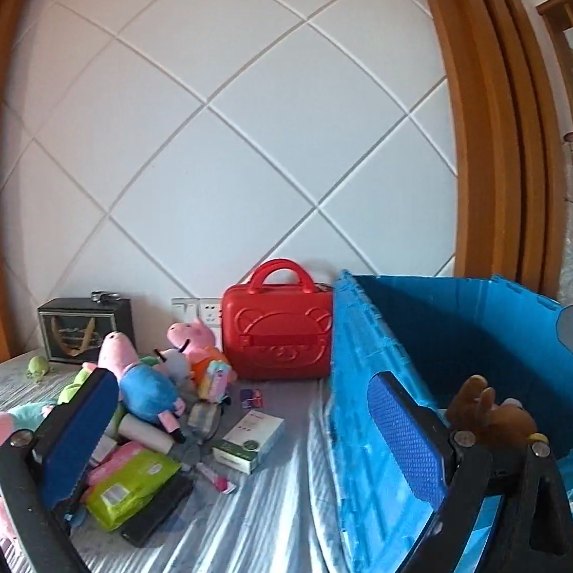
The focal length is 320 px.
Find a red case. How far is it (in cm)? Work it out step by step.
Position in the image: (276, 341)
Endpoints: (276, 258), (276, 380)
Apparent size = 380 - 258 = 122 px
Physical size ≈ 30.3 cm
Distance = focal length × physical size / apparent size = 320 × 30.3 / 122 = 79.5 cm
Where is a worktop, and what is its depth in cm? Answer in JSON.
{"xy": [252, 541], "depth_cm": 33.2}
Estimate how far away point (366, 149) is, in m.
0.779
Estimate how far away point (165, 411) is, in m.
0.506
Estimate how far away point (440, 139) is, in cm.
75.2
